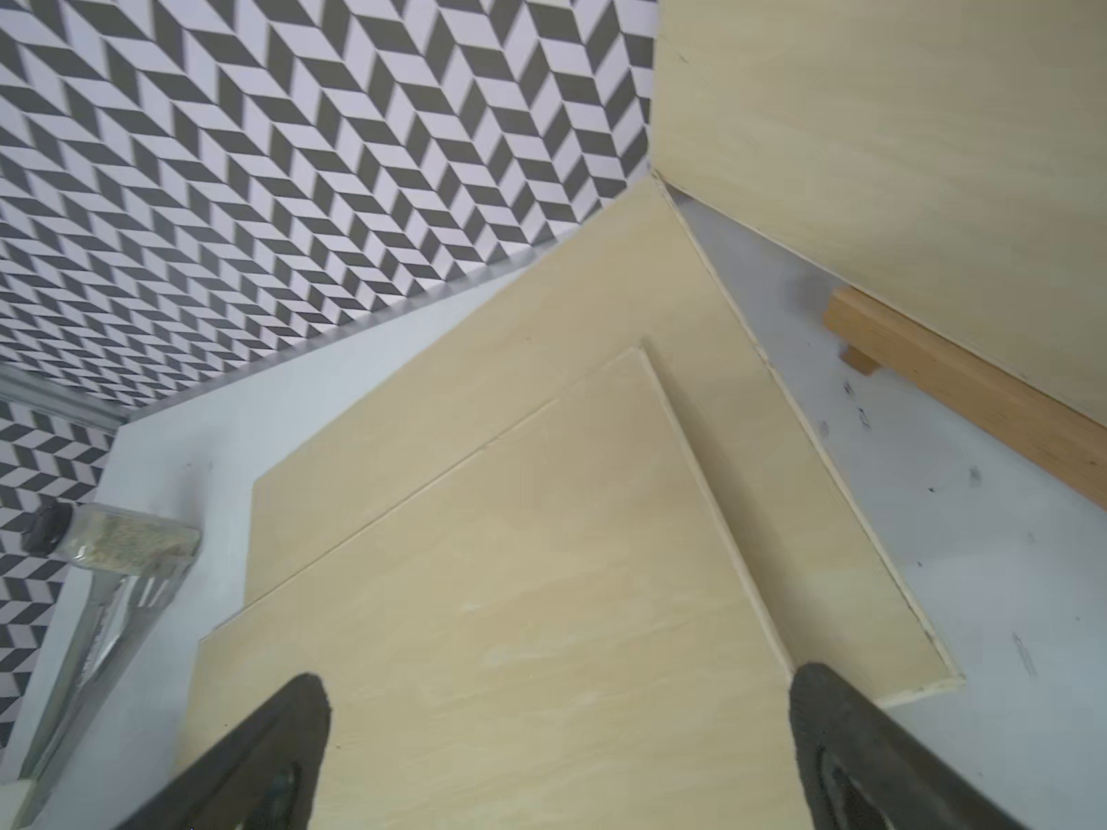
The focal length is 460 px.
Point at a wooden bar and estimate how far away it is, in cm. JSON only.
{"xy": [984, 411], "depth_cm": 20.0}
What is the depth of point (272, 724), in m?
0.077
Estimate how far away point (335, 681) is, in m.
0.294
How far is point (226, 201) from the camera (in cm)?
41.4
